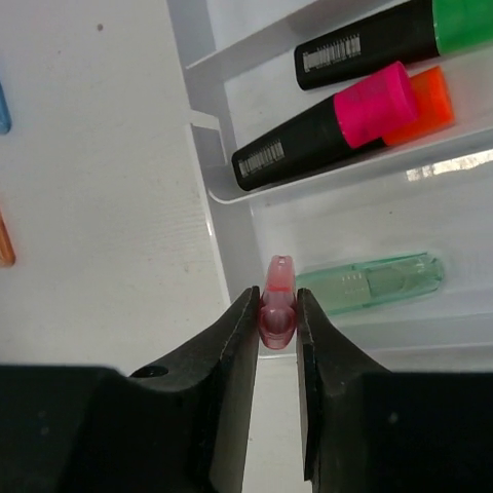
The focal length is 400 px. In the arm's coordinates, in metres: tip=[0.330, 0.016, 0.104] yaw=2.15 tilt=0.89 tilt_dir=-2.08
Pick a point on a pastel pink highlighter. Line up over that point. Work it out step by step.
Pastel pink highlighter: at (276, 323)
Going straight down, the gripper lands at: (359, 266)
Error right in the picture ≈ 0.011 m (as if seen from straight overhead; perspective puts the point's pixel left of the landing spot)
Error up in the picture ≈ -0.003 m
Picture right, in the arm's axes = (cos(yaw), sin(yaw)) = (cos(2.15), sin(2.15)) = (-0.547, 0.837)
Picture up, in the arm's axes = (-sin(yaw), cos(yaw)) = (-0.837, -0.547)
Move = error right · picture right + error up · picture up = 0.011 · (-0.547, 0.837) + (-0.003) · (-0.837, -0.547) = (-0.004, 0.011) m
Goal = tip + move = (0.330, 0.016) + (-0.004, 0.011) = (0.326, 0.027) m
Distance to move = √((-0.004)² + 0.011²) = 0.012 m
Lined up before moving (within 0.02 m)? 0.012 < 0.02, so yes
